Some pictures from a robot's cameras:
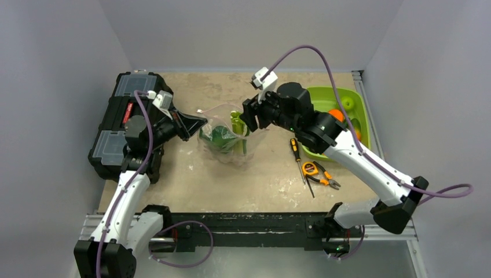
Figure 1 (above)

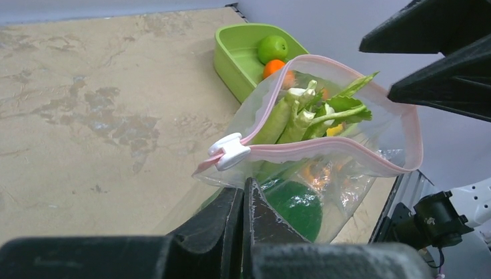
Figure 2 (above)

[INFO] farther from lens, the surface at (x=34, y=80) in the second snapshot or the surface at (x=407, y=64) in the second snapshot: The surface at (x=407, y=64) in the second snapshot
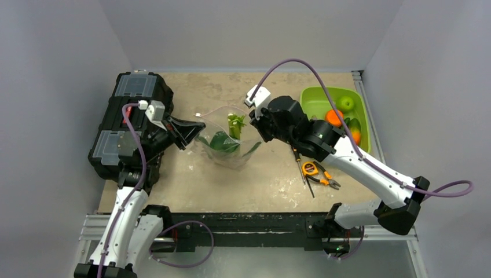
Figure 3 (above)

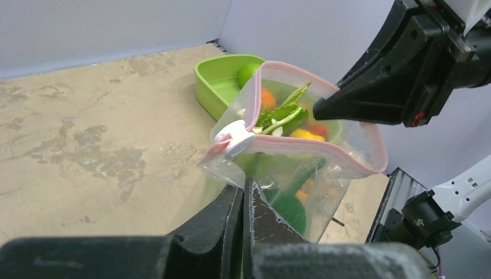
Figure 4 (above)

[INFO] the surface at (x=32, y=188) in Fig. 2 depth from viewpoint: 365 mm
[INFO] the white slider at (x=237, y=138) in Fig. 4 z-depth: 144 mm
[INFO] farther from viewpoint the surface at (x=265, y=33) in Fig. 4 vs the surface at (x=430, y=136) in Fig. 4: The surface at (x=265, y=33) in Fig. 4
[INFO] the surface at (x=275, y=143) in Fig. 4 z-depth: 149 mm
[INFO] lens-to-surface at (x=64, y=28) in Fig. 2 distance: 541 mm
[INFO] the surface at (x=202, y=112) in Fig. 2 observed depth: 570 mm
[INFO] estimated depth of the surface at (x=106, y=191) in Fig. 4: 463 mm
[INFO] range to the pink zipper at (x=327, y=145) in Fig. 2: 160 mm
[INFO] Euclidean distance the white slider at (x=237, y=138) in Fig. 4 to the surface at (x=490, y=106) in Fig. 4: 778 mm
